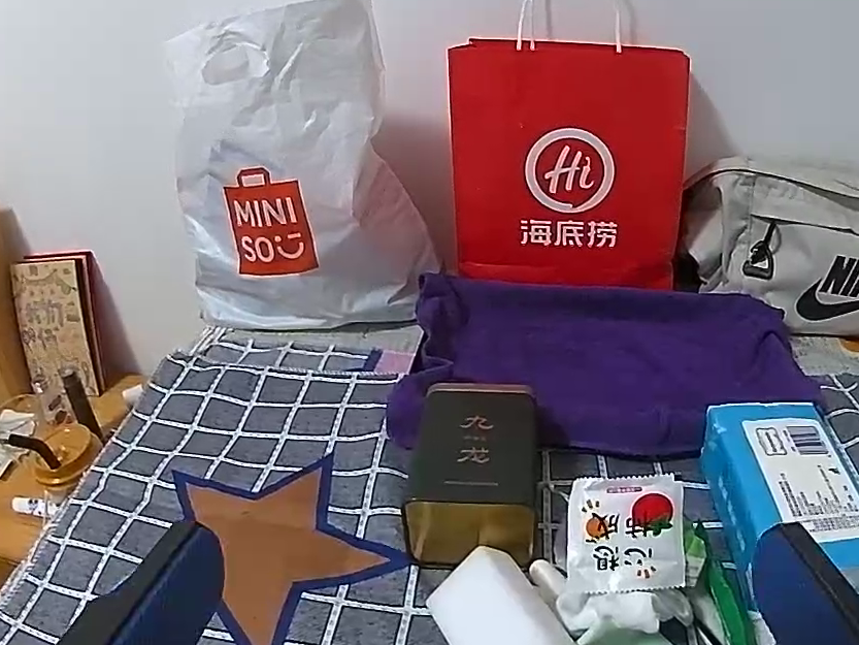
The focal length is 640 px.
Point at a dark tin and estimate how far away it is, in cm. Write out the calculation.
Pixel: (471, 472)
Edges: (409, 475), (539, 480)
Size in the image = sqrt((539 - 409)^2 + (480 - 475)^2) = 130 px
True size ≈ 7.8 cm
Depth = focal length * true size / size in the image = 640 * 7.8 / 130 = 38.4 cm
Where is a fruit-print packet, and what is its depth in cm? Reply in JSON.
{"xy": [623, 534], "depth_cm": 31.7}
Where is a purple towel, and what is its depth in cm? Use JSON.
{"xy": [603, 362], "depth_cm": 58.3}
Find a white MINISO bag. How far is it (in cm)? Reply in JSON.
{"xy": [285, 187], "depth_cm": 52.0}
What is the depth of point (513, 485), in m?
0.36
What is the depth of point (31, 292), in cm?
77.4
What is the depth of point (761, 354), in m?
0.56
